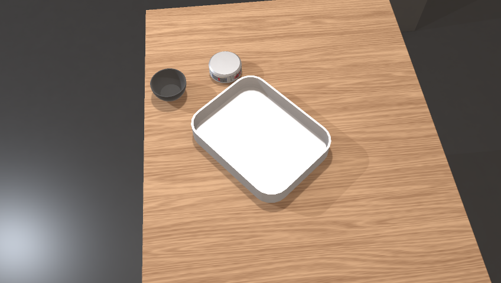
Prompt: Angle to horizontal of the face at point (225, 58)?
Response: approximately 0 deg

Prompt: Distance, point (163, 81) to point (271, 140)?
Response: approximately 32 centimetres

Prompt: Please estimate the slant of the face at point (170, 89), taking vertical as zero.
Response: approximately 90 deg

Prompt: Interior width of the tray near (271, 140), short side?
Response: approximately 21 centimetres

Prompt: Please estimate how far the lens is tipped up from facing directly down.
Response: approximately 31 deg

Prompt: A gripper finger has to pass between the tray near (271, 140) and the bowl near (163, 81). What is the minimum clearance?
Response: approximately 7 centimetres

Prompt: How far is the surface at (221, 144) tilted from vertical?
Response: approximately 90 deg

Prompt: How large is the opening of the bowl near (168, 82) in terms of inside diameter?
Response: approximately 8 centimetres

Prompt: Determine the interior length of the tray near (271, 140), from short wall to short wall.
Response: approximately 28 centimetres

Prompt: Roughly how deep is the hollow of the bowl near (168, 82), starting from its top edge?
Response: approximately 4 centimetres

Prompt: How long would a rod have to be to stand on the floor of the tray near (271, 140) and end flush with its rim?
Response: approximately 4 centimetres

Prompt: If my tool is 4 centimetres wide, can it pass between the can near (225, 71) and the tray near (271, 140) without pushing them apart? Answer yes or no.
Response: no

